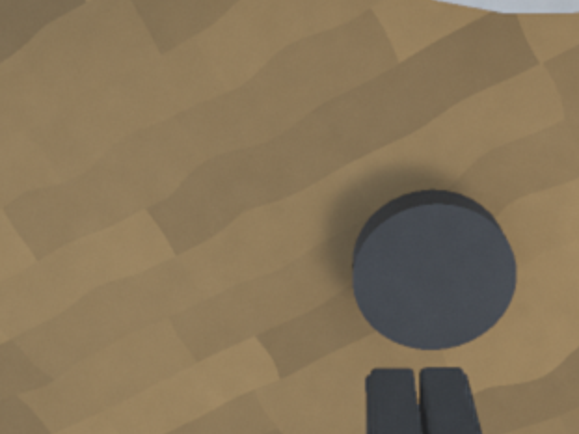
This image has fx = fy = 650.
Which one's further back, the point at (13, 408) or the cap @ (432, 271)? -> The point at (13, 408), by depth.
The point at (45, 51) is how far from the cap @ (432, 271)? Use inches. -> About 5.6 inches, straight-line.
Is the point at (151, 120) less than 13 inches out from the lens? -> yes
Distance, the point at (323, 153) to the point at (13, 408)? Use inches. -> ~6.2 inches
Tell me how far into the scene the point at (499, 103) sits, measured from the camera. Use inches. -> Roughly 7.9 inches.
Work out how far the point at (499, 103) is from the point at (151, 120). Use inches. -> It's about 4.4 inches.
